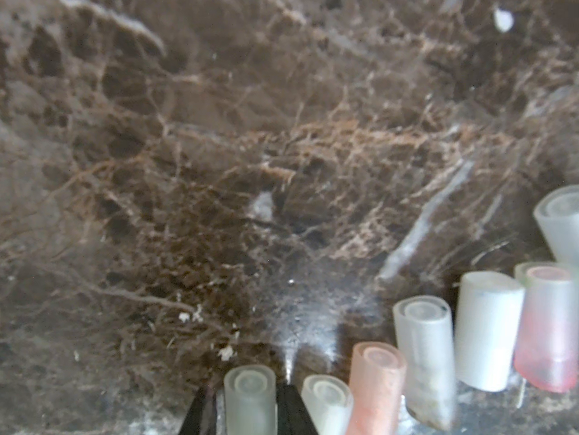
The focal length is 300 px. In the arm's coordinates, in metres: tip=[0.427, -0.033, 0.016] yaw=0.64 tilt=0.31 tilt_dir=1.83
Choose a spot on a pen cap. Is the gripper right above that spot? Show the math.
Pen cap: at (251, 433)
Spot straight below the gripper: (247, 402)
Error right in the image ≈ 0.001 m
Error up in the image ≈ -0.004 m
Image right, in the arm's axes = (cos(yaw), sin(yaw)) = (cos(0.64), sin(0.64)) = (0.802, 0.597)
Image up, in the arm's axes = (-sin(yaw), cos(yaw)) = (-0.597, 0.802)
Move = error right × image right + error up × image up = 0.001 × (0.802, 0.597) + (-0.004) × (-0.597, 0.802) = (0.003, -0.003) m
New position = tip + move = (0.427, -0.033) + (0.003, -0.003) = (0.430, -0.036) m
Length of the move = √(0.003² + (-0.003)²) = 0.004 m
Lined up (within 0.02 m)? 0.004 < 0.02, so yes
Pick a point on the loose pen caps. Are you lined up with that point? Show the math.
Loose pen caps: at (488, 336)
Spot straight below the gripper: (247, 402)
Error right in the image ≈ 0.071 m
Error up in the image ≈ 0.022 m
Image right, in the arm's axes = (cos(yaw), sin(yaw)) = (cos(0.64), sin(0.64)) = (0.802, 0.597)
Image up, in the arm's axes = (-sin(yaw), cos(yaw)) = (-0.597, 0.802)
Move = error right × image right + error up × image up = 0.071 × (0.802, 0.597) + 0.022 × (-0.597, 0.802) = (0.044, 0.060) m
New position = tip + move = (0.427, -0.033) + (0.044, 0.060) = (0.471, 0.027) m
Length of the move = √(0.044² + 0.060²) = 0.074 m
Lined up (within 0.02 m)? 0.074 ≥ 0.02, so no
